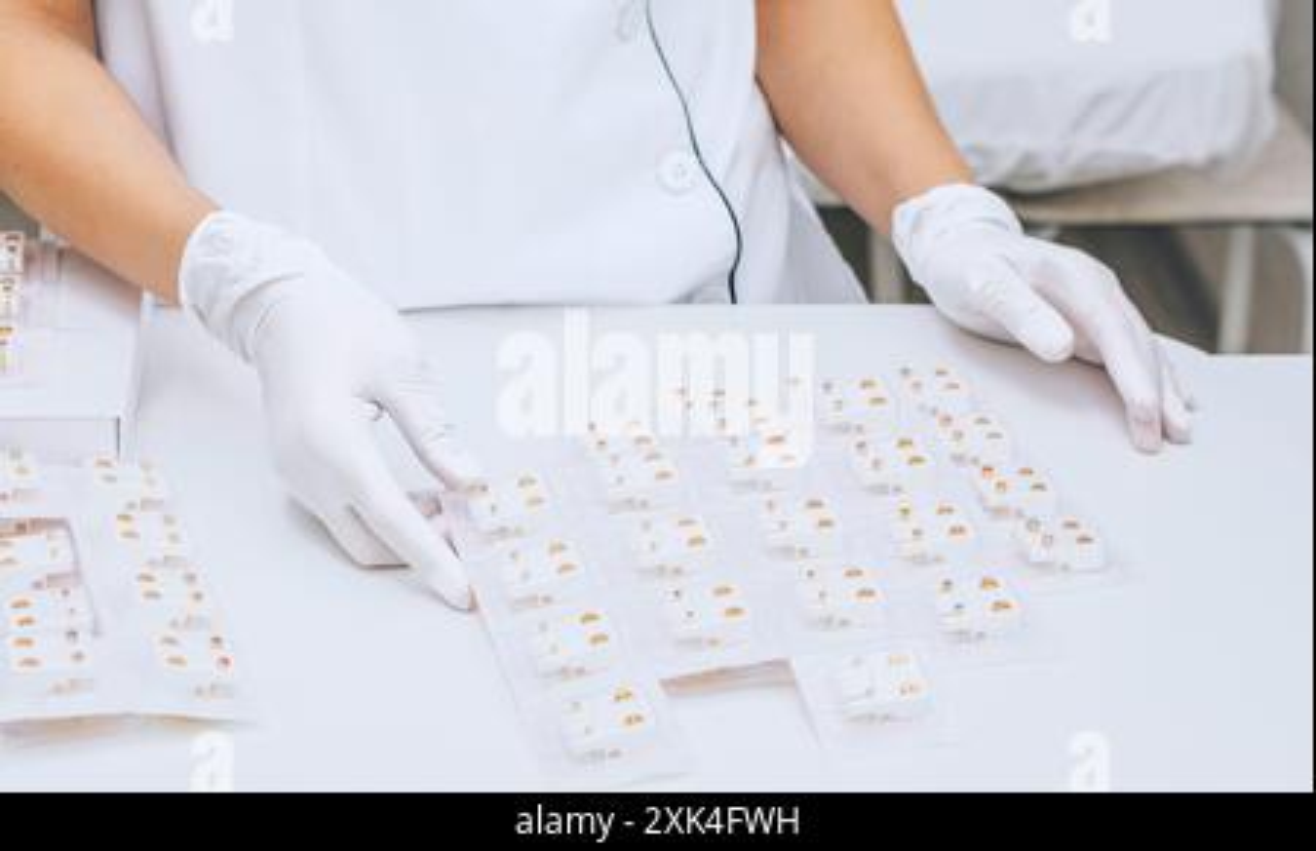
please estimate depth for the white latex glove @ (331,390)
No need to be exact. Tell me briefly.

The white latex glove @ (331,390) appears at a camera distance of 1.41 m.

